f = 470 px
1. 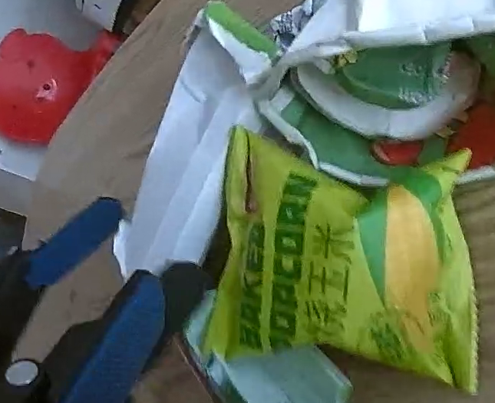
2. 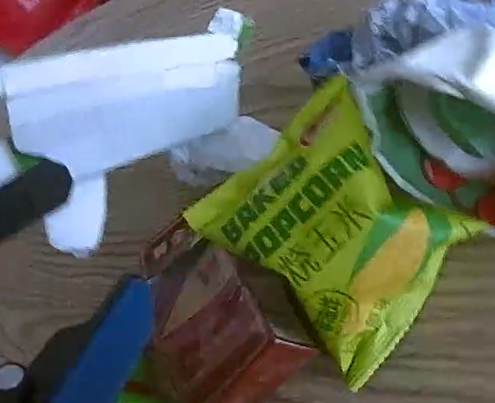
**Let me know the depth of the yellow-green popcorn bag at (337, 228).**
14.4 cm.

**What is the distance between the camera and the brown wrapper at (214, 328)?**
17.6 cm.

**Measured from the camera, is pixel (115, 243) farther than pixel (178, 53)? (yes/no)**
Yes.

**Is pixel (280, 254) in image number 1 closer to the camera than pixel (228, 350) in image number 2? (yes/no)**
Yes.

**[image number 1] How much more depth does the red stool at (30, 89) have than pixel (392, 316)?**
112.5 cm.

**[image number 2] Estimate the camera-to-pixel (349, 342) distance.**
15.0 cm.

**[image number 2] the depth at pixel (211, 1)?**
36.3 cm.

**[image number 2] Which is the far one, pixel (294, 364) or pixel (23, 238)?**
Pixel (23, 238).

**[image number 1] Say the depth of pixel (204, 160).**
16.0 cm.

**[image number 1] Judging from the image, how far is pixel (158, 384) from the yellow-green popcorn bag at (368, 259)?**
20.2 cm.

